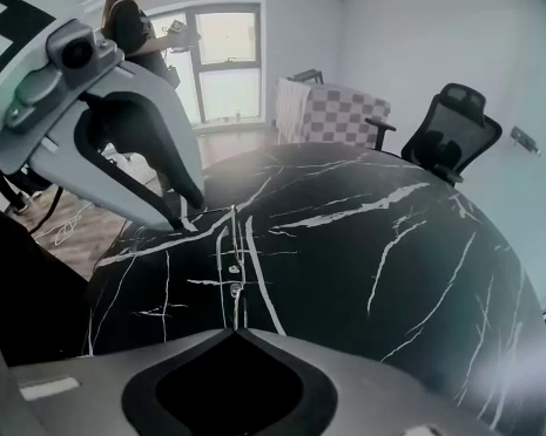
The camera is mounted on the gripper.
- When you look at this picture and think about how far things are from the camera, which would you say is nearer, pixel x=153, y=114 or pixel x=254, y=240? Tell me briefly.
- Pixel x=153, y=114 is the nearer one.
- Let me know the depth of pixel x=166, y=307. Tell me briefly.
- It's about 13 cm away.
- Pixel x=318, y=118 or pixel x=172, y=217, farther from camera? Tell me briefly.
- Pixel x=318, y=118 sits farther back.
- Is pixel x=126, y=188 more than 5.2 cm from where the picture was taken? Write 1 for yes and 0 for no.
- 1
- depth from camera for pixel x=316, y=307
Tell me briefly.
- It's 15 cm away.
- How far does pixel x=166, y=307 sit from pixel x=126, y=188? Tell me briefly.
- Roughly 11 cm.
